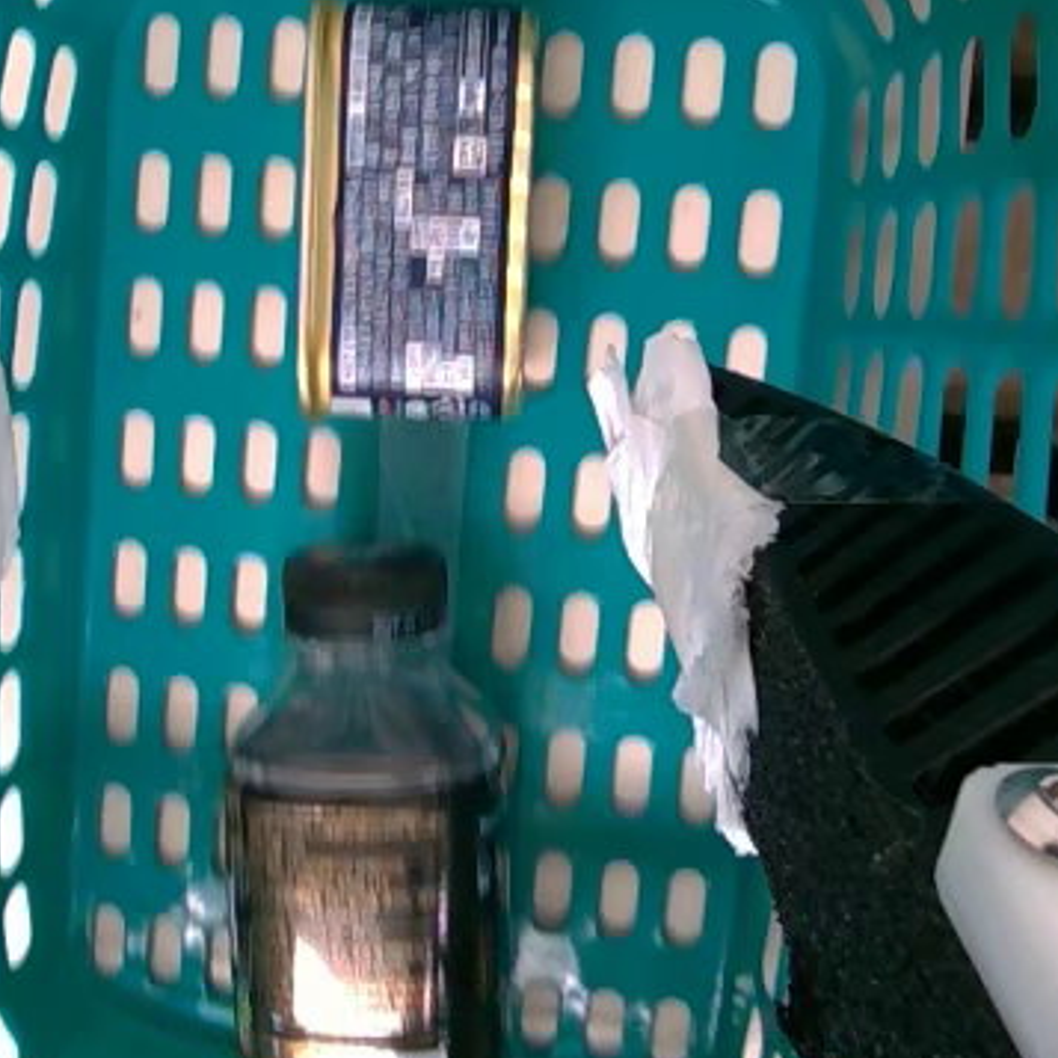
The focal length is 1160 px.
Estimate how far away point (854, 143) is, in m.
0.27
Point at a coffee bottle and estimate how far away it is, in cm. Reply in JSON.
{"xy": [368, 890], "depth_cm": 24.9}
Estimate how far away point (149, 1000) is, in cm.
33.5
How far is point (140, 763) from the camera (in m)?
0.33
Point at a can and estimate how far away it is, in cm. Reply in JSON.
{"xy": [419, 211], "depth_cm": 25.7}
